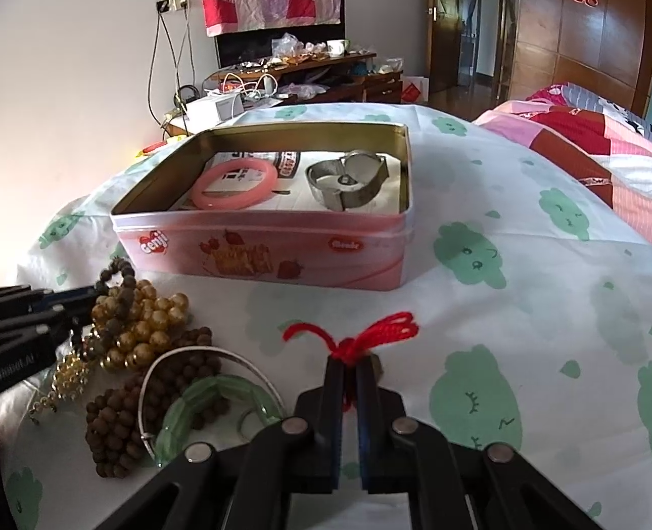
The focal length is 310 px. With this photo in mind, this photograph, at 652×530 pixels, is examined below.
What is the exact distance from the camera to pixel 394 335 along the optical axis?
4.22 inches

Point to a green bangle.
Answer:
(202,405)

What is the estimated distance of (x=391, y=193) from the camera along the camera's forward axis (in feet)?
0.756

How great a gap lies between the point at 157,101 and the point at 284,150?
4.440 feet

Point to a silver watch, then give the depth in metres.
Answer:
[346,182], 0.232 metres

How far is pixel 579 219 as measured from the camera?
19.2 centimetres

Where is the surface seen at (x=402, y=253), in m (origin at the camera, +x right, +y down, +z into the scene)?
(0.038, -0.006, 0.151)

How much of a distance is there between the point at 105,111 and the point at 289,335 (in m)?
1.487

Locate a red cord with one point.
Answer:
(356,343)

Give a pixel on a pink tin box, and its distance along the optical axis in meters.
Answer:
(264, 250), 0.162 meters

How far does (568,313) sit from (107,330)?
251 mm

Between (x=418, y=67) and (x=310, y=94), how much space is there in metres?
1.905

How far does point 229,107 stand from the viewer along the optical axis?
1.023 m

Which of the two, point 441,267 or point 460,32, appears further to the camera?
point 460,32

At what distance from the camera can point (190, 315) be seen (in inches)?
6.45

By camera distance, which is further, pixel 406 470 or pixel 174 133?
pixel 174 133

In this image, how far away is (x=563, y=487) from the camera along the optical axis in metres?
0.073

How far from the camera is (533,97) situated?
0.934 metres

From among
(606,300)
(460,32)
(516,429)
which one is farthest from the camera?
(460,32)

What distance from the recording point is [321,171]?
24.9cm

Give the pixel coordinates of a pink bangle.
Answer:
(234, 184)

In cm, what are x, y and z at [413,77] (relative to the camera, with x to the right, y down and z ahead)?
(74.6, -168.7, 232.0)
